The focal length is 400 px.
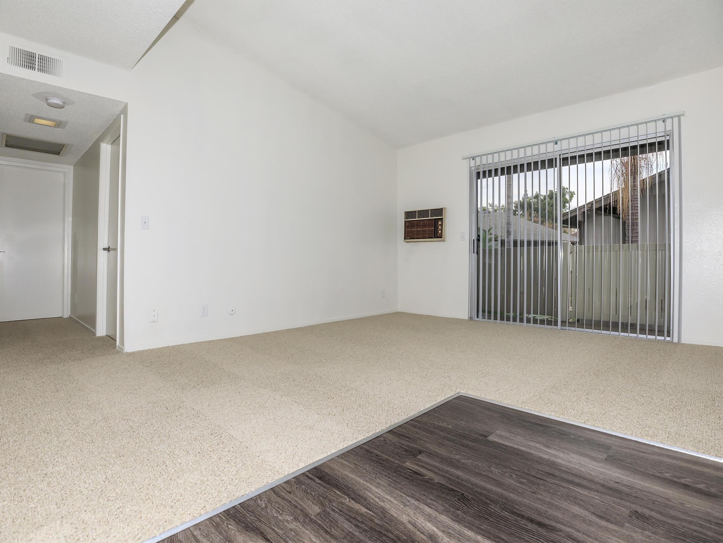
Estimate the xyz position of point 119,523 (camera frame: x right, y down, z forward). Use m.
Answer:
(-0.72, 0.74, 1.14)

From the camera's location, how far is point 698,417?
2.09 meters

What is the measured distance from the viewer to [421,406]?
219 cm

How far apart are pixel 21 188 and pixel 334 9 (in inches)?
186

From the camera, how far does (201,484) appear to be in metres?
1.36

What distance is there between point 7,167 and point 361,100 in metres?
4.67

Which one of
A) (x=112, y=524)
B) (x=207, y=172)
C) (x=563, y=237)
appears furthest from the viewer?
(x=563, y=237)

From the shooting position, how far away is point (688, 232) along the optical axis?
4.13 m

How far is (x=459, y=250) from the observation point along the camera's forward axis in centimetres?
581

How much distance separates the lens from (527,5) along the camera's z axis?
126 inches

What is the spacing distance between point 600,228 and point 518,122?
5.74 ft

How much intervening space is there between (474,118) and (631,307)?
296 cm

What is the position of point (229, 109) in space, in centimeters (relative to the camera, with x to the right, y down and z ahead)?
(-140, -171, 414)

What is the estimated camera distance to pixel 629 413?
214cm

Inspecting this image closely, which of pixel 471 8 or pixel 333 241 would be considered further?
pixel 333 241

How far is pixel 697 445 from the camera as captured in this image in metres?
1.77

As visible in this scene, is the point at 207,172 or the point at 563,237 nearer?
the point at 207,172

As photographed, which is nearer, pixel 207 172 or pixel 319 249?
pixel 207 172

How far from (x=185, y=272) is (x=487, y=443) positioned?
3134mm

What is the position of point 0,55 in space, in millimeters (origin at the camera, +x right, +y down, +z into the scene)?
(-2589, -1545, 2722)

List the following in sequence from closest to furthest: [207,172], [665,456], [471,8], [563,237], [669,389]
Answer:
[665,456]
[669,389]
[471,8]
[207,172]
[563,237]

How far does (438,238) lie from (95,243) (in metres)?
4.38

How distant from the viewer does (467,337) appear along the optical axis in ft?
14.1
